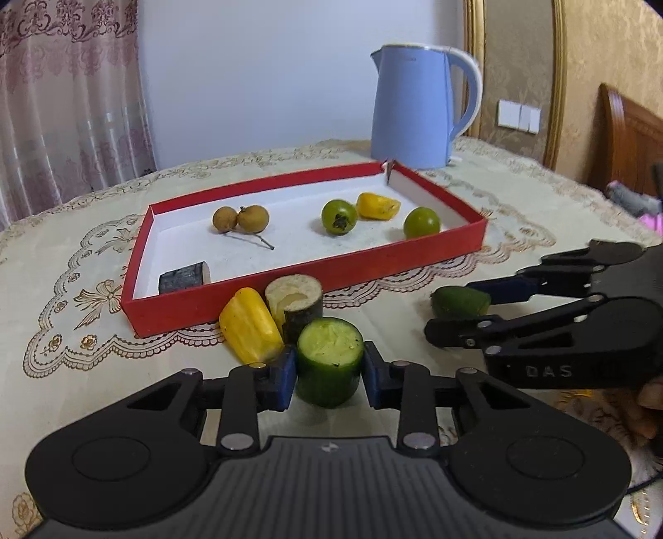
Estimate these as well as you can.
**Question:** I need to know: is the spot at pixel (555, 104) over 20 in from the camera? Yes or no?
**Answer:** Yes.

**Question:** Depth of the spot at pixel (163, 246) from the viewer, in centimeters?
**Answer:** ~29.2 cm.

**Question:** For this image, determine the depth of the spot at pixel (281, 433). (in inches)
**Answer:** ~5.6 in.

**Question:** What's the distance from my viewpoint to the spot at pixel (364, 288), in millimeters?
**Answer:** ~237 mm.

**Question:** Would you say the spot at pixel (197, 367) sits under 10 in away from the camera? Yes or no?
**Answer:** Yes.

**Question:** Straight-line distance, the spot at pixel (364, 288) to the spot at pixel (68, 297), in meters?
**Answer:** ~0.285 m.

